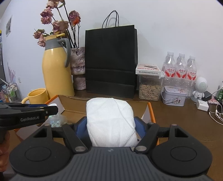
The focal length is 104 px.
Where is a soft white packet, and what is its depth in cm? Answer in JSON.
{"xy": [110, 120], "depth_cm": 13.0}
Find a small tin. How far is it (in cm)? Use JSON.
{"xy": [173, 96], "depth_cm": 38.4}
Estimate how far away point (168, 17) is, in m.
0.36
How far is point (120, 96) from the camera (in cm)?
49.2
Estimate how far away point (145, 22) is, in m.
0.41
